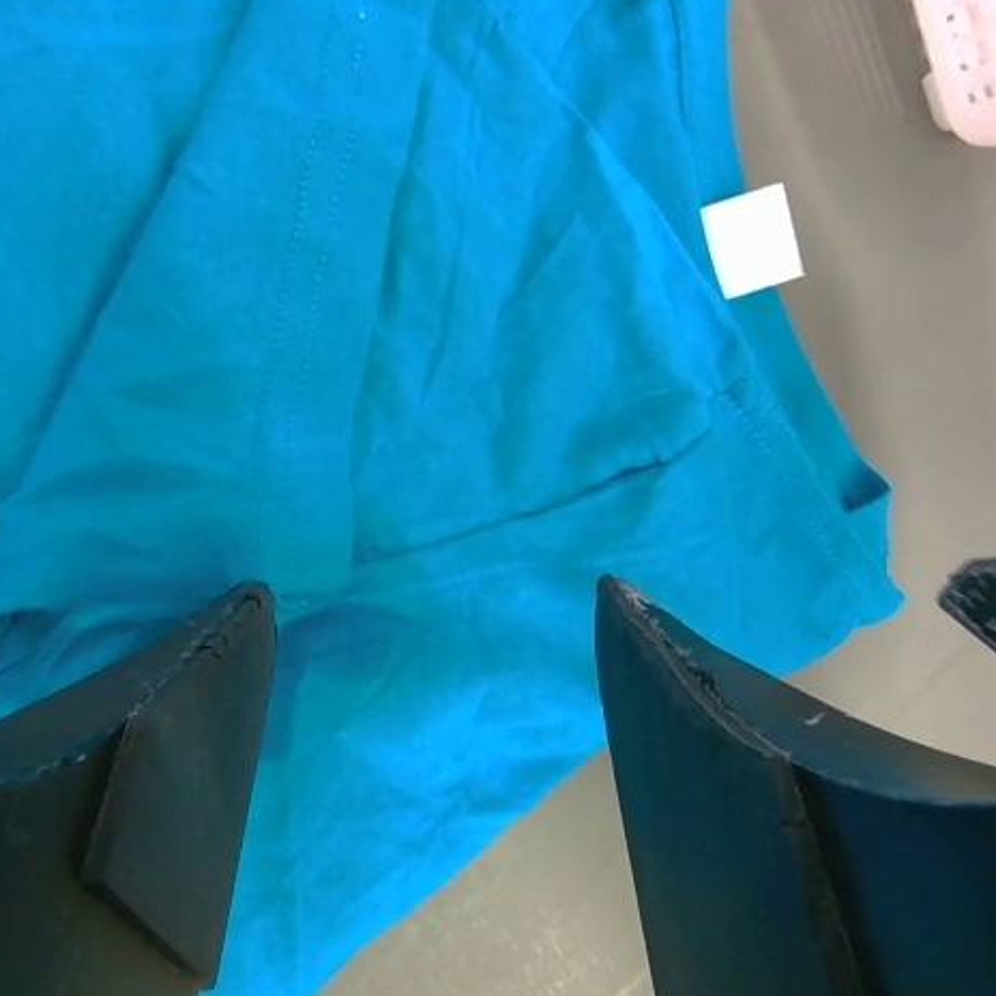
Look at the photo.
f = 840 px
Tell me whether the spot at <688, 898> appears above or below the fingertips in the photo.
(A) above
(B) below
(B) below
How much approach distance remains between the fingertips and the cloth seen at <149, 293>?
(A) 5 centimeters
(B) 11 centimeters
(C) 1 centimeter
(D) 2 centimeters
(A) 5 centimeters
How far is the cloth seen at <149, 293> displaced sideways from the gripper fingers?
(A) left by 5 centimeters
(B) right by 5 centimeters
(A) left by 5 centimeters
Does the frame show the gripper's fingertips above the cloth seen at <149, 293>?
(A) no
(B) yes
(A) no
